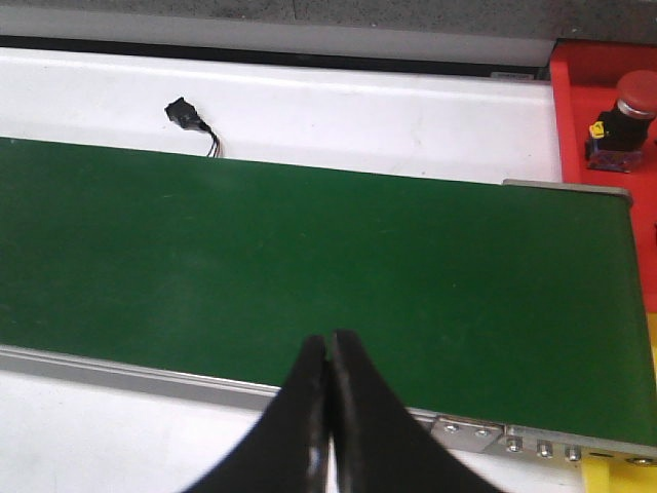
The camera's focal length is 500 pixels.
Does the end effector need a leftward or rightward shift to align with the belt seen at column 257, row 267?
left
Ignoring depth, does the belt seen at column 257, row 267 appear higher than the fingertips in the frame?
yes
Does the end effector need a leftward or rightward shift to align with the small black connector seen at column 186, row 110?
left
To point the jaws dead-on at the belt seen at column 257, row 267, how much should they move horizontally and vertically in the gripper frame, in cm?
left 4.4, then down 5.5
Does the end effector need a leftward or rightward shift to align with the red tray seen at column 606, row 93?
right
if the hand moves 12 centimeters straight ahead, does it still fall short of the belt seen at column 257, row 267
yes
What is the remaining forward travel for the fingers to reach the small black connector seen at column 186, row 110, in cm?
37.0
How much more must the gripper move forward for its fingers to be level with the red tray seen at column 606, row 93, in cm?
35.9
